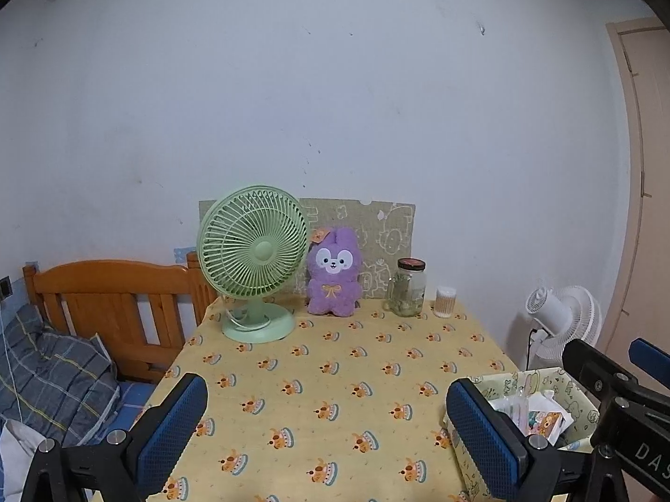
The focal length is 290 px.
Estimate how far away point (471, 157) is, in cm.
67.8
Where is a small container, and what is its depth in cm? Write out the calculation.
Pixel: (406, 286)
Edges: (402, 316), (410, 258)
Size in pixels = √((410 - 402)² + (316 - 258)²) = 59 px
Physical size ≈ 15.1 cm
Depth = focal length × physical size / size in pixels = 290 × 15.1 / 59 = 74.2 cm
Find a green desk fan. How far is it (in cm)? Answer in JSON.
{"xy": [252, 246], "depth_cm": 47.6}
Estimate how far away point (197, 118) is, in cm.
62.3
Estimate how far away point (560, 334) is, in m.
0.667
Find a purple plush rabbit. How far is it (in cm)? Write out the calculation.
Pixel: (333, 263)
Edges: (335, 228), (335, 314)
Size in pixels = 314 - 228 = 86 px
Physical size ≈ 22.2 cm
Depth = focal length × physical size / size in pixels = 290 × 22.2 / 86 = 74.9 cm
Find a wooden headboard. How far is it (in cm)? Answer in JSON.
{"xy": [98, 292], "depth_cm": 76.6}
